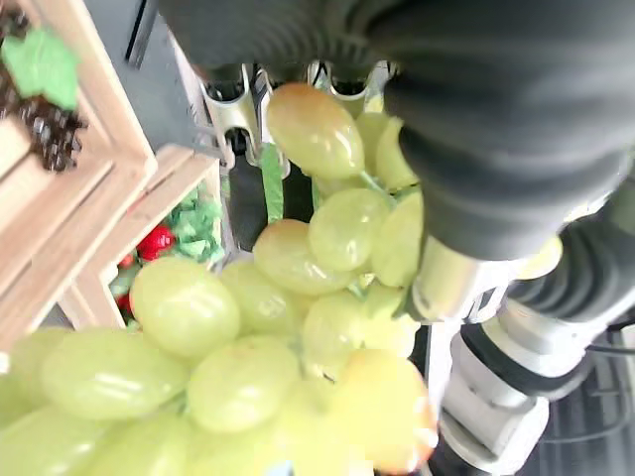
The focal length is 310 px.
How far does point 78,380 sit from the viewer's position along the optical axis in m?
0.071

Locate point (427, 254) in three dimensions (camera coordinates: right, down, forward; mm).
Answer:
(26, 0, 77)

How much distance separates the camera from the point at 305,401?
89 mm

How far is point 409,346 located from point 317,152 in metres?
0.069

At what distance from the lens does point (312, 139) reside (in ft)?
0.299

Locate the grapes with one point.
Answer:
(239, 377)

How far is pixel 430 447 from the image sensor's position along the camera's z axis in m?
0.093

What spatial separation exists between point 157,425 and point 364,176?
9.0cm

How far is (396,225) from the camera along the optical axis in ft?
0.285

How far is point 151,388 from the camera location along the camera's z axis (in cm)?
7.6

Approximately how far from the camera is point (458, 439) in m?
0.213

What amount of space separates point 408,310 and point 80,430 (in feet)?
0.288

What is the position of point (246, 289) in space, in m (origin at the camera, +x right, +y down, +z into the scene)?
(-0.024, 0.010, 0.094)

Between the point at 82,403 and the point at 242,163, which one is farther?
the point at 242,163

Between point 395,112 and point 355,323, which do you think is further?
point 355,323

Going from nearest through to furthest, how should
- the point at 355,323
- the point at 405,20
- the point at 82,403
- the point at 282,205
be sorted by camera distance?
the point at 405,20 → the point at 82,403 → the point at 355,323 → the point at 282,205

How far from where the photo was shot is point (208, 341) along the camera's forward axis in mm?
83

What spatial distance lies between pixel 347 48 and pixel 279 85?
0.127ft
